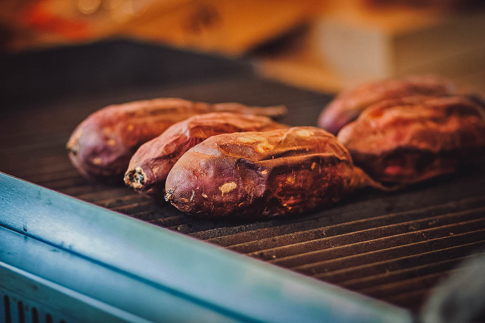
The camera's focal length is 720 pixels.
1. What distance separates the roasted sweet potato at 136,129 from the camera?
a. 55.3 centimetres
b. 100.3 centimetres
a. 55.3 centimetres
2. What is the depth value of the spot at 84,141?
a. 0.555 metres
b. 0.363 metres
a. 0.555 metres
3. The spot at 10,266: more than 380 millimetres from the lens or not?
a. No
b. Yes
b. Yes
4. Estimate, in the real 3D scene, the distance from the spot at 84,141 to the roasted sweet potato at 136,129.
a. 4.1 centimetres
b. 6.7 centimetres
a. 4.1 centimetres
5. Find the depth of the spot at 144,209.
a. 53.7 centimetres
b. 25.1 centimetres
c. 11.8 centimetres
a. 53.7 centimetres
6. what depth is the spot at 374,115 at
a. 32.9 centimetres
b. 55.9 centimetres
b. 55.9 centimetres
